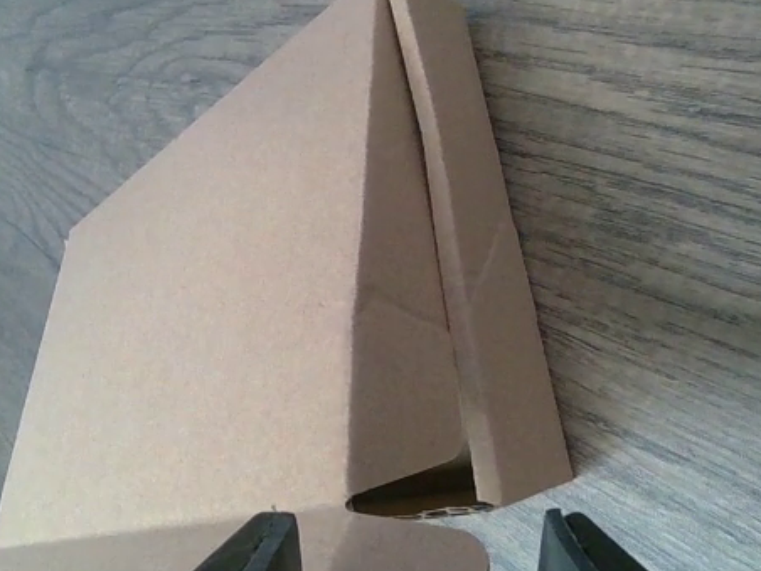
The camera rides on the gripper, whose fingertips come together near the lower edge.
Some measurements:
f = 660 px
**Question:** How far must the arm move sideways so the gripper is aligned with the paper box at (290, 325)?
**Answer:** left by 2.7cm

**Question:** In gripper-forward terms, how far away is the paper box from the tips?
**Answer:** around 5.2cm

